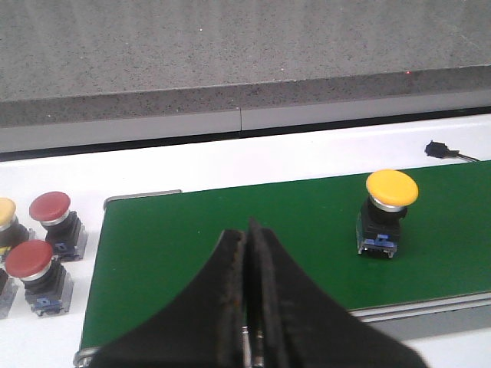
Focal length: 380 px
How far is it from the fingertips to the yellow button at 393,187, in centimeters? 23.2 centimeters
